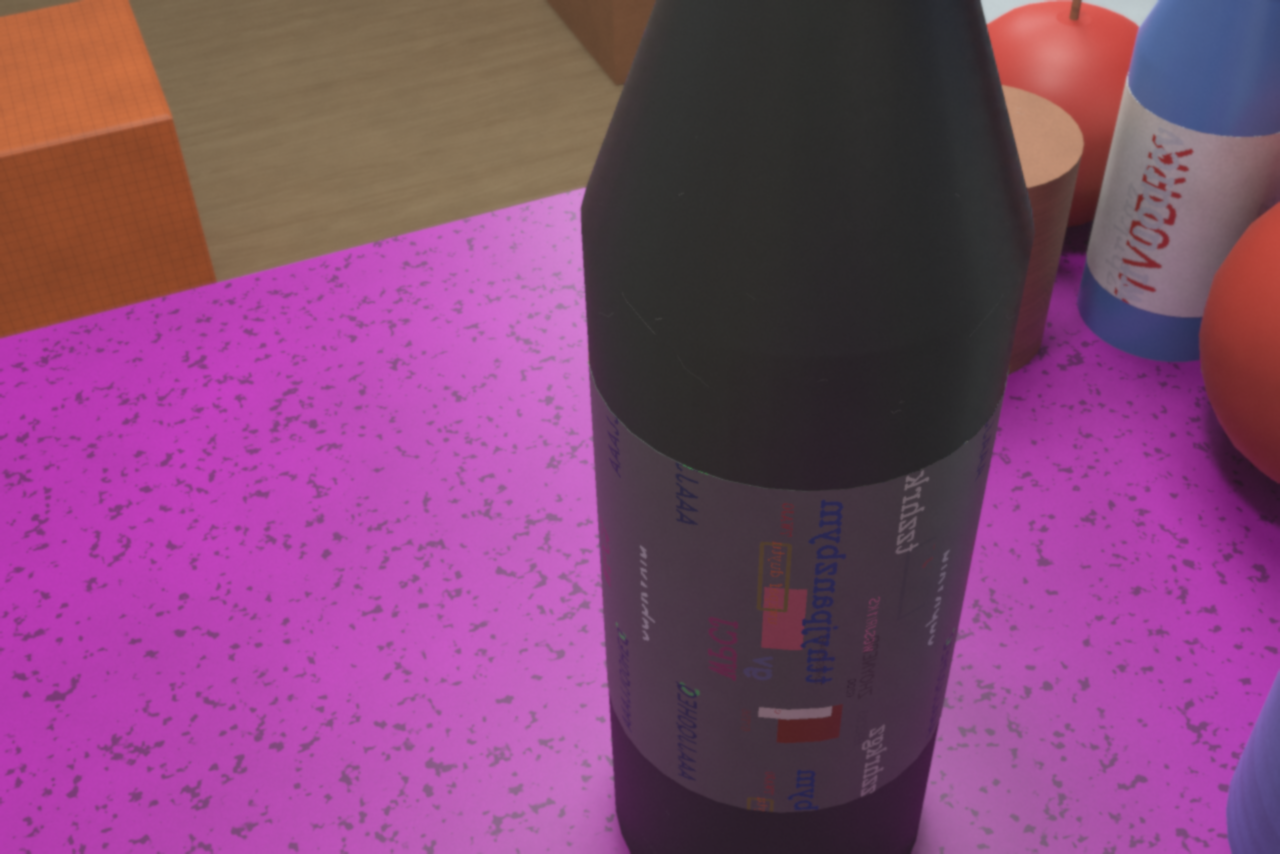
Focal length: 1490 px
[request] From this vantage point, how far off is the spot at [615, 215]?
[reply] 18.5 centimeters
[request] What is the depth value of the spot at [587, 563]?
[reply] 33.7 centimeters
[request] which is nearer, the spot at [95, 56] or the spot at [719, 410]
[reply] The spot at [719, 410]
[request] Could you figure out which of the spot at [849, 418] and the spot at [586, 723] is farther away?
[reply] The spot at [586, 723]
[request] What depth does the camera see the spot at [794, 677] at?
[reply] 21.9 centimeters
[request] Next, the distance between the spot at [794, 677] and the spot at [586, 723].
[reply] 9.6 centimeters
